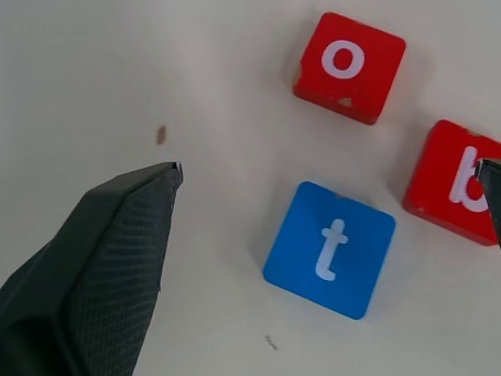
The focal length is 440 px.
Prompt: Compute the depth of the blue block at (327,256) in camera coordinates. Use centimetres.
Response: 13.5 centimetres

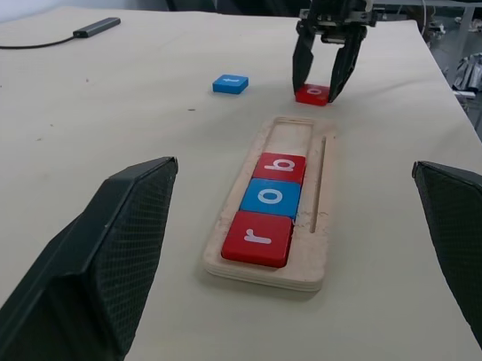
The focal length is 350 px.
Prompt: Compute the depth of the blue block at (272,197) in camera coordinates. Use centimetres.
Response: 22.8 centimetres

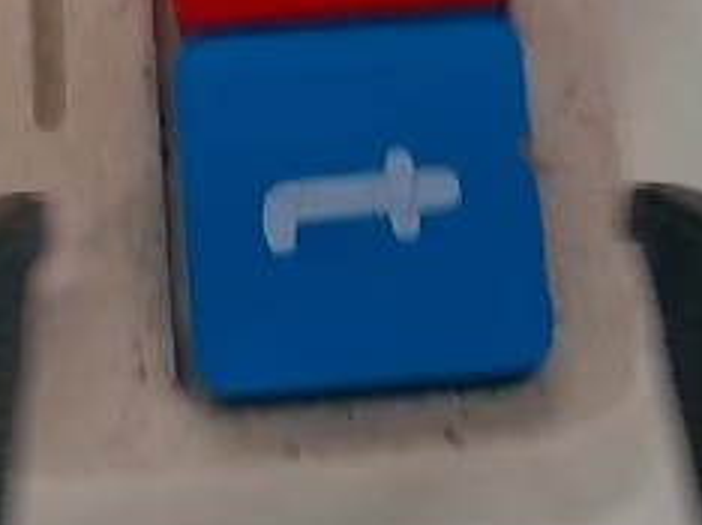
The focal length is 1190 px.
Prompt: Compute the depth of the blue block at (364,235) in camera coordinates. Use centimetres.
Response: 9.9 centimetres

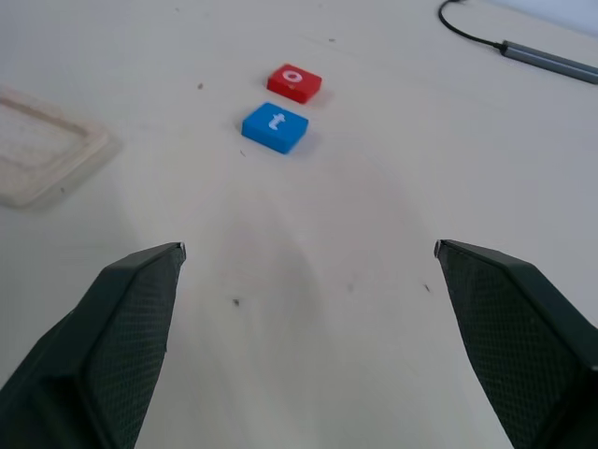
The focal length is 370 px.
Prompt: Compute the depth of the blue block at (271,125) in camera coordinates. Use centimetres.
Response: 23.8 centimetres

